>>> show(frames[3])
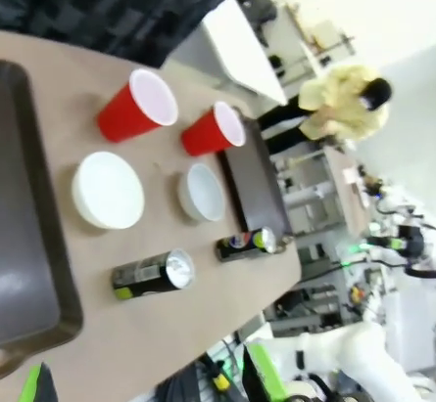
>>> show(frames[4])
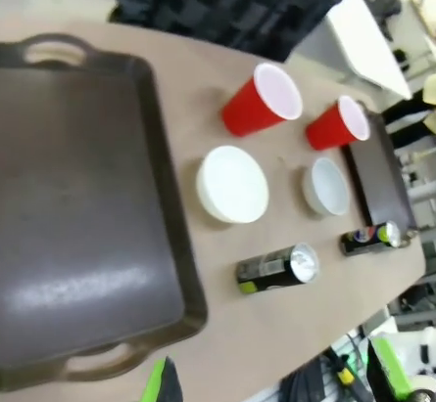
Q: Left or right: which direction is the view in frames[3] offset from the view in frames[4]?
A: Right.
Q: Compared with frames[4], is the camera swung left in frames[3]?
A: No.
